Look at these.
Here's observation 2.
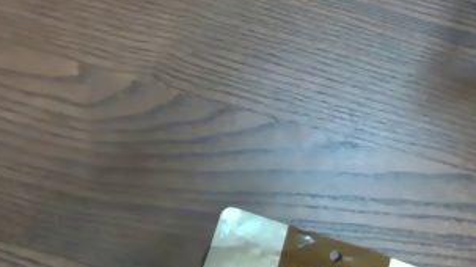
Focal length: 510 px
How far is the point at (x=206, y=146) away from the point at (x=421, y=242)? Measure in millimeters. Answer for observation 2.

153 mm

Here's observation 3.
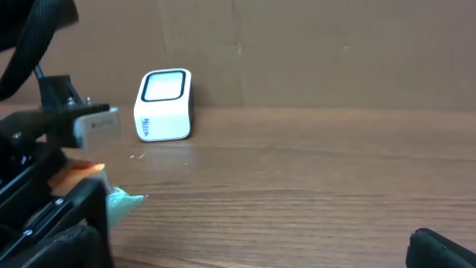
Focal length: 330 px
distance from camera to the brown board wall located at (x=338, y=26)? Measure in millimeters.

545 mm

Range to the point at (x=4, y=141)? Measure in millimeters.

190 mm

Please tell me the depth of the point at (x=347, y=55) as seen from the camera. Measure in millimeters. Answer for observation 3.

564 mm

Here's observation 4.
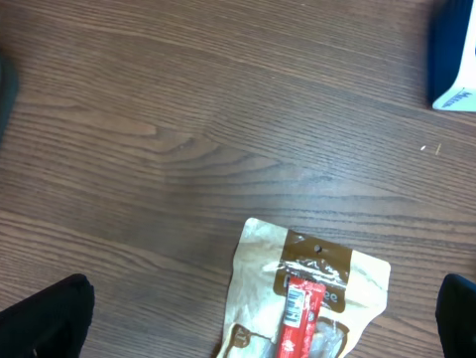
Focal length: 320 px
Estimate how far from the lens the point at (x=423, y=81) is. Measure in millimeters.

327 mm

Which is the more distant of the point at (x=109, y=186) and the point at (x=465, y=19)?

the point at (x=109, y=186)

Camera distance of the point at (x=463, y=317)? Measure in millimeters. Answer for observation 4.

72 mm

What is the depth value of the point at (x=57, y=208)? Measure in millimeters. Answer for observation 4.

342 mm

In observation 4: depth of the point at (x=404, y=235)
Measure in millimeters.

321 mm

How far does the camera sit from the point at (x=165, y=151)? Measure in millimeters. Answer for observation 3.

525 mm

